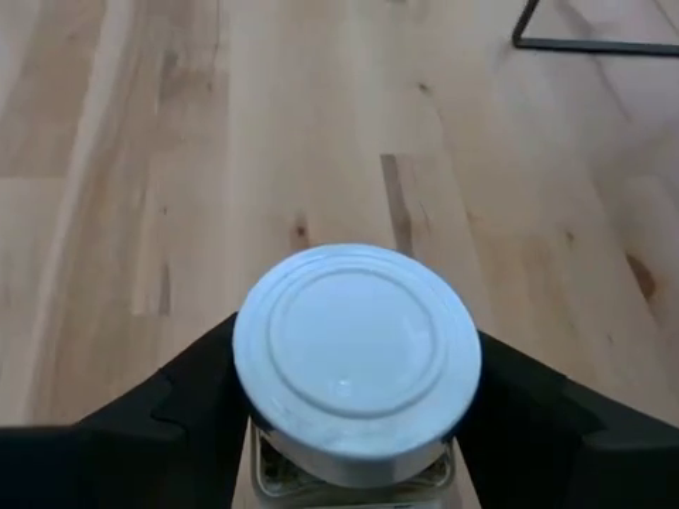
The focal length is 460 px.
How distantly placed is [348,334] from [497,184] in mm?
227

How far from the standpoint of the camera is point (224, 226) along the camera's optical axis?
241 millimetres

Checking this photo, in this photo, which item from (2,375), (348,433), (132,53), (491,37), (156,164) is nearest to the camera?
(348,433)

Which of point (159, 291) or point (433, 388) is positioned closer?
point (433, 388)

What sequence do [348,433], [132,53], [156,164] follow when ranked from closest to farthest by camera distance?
1. [348,433]
2. [156,164]
3. [132,53]

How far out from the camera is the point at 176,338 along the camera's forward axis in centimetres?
20.8

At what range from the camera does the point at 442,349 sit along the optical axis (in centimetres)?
8.1

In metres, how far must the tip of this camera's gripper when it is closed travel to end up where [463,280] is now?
0.150

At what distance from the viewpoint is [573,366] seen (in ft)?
0.758

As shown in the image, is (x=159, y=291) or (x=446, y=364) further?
(x=159, y=291)

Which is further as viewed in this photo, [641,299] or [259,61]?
[259,61]

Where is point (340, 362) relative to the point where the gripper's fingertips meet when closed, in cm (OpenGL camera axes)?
(-0.2, 0.1, 3.1)

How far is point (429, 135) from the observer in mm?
294

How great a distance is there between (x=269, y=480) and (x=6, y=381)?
0.163m

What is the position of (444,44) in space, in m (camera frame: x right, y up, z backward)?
(0.076, 0.153, -0.340)

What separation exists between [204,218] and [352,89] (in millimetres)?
136

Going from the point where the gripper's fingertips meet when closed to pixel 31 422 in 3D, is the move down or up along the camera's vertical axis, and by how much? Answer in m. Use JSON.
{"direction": "down", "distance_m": 0.051}

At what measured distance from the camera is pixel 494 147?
0.972 feet

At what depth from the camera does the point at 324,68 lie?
311mm

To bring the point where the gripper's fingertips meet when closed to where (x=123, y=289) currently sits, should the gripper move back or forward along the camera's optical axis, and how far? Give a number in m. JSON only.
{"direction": "forward", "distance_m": 0.106}

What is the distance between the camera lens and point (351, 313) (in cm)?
8.5

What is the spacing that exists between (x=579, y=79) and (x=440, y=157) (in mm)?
140

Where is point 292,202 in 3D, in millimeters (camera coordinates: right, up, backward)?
(-27, 29, -254)

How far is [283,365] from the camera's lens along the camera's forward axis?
0.077 metres

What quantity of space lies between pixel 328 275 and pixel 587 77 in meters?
0.338

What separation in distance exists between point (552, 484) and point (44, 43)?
360mm

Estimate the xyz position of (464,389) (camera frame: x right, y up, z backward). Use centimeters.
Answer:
(2.1, -2.2, -7.8)
